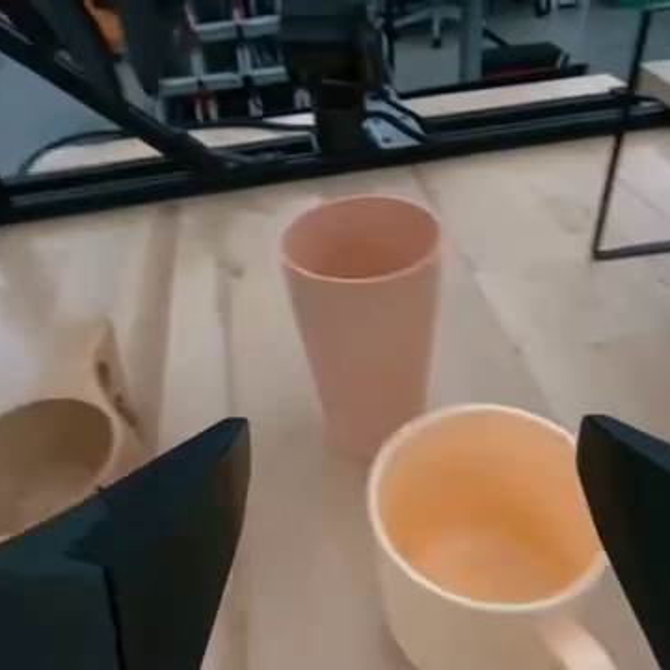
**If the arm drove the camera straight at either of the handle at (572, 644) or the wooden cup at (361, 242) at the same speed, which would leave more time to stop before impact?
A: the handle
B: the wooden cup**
B

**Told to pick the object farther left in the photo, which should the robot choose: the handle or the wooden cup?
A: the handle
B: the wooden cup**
B

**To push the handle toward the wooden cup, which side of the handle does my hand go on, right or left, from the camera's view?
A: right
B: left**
A

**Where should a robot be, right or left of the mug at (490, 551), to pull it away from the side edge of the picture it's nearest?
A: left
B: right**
A

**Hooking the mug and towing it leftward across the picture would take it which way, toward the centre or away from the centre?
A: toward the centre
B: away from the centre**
A

